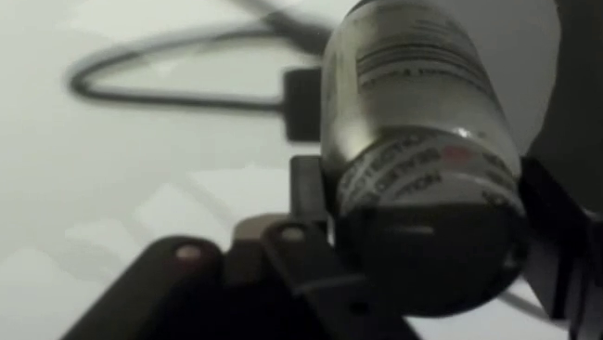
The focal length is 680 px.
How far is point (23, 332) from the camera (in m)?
0.323
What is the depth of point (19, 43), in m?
0.240
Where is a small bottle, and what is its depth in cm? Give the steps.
Position in the image: (419, 146)
Opposite edges: (323, 169), (511, 136)
Apparent size = sqrt((511 - 323)**2 + (169 - 136)**2) = 191 px
Actual size ~ 3.9 cm
Depth = focal length * actual size / apparent size = 680 * 3.9 / 191 = 13.9 cm
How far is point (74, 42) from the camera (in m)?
0.238
